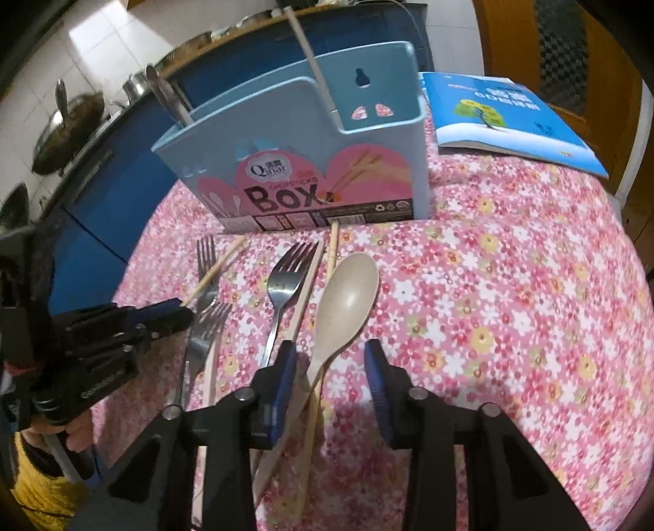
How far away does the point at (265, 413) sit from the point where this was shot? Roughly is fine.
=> 7 centimetres
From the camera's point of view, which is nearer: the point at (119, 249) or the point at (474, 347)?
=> the point at (474, 347)
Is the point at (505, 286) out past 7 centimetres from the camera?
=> yes
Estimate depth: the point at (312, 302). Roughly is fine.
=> 15 centimetres
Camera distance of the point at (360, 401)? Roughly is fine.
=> 11 centimetres
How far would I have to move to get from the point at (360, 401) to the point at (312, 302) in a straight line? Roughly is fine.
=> 6 centimetres
